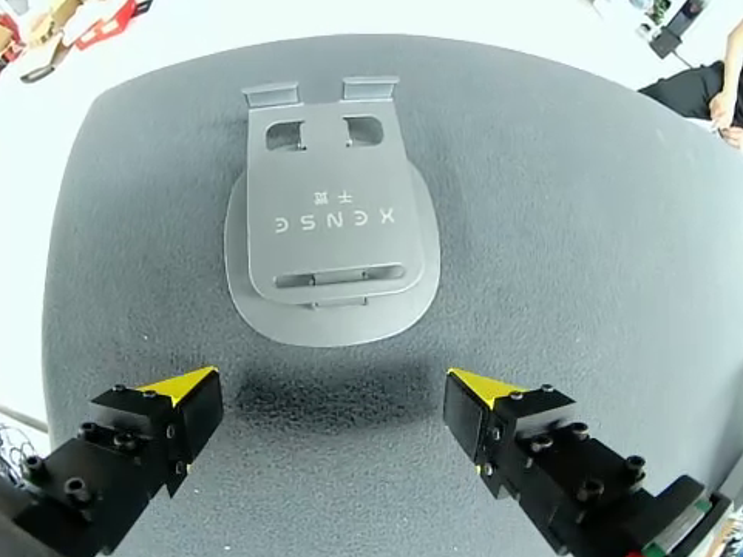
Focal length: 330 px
[request] open gripper how much for the grey metal phone stand?
A: 0.167m B: 0.083m C: 0.041m
[reply] B
